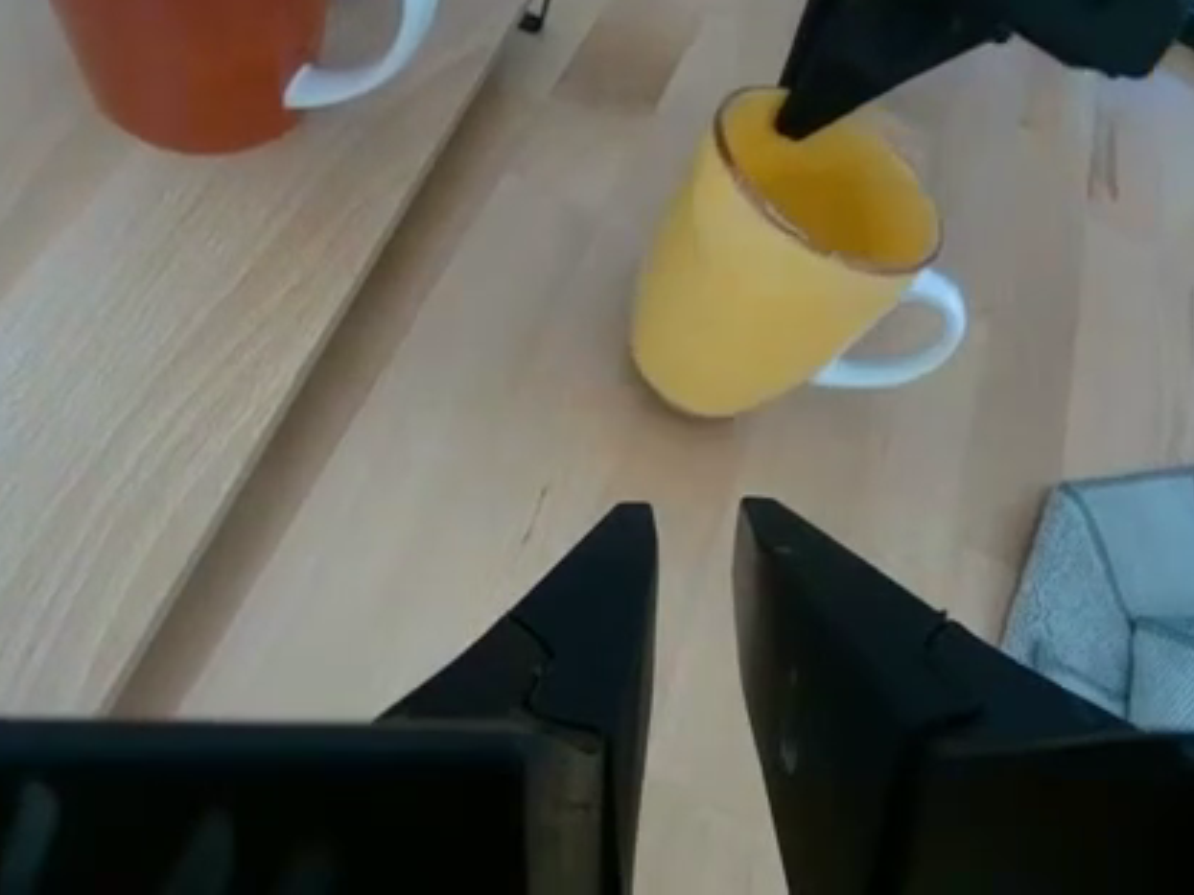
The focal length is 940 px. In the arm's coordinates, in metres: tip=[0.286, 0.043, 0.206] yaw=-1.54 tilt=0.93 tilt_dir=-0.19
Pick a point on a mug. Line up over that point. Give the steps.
Mug: pixel (795, 246)
Where the gripper would land: (470, 781)
Error right in the image ≈ 0.072 m
Error up in the image ≈ 0.138 m
Image right, in the arm's axes = (cos(yaw), sin(yaw)) = (cos(-1.54), sin(-1.54)) = (0.031, -1.000)
Image up, in the arm's axes = (-sin(yaw), cos(yaw)) = (1.000, 0.031)
Move = error right × image right + error up × image up = 0.072 × (0.031, -1.000) + 0.138 × (1.000, 0.031) = (0.140, -0.068) m
Target = tip + move = (0.286, 0.043) + (0.140, -0.068) = (0.426, -0.025) m
Length of the move = √(0.140² + (-0.068)²) = 0.156 m
Lined up already (within 0.02 m)? 0.156 ≥ 0.02, so no
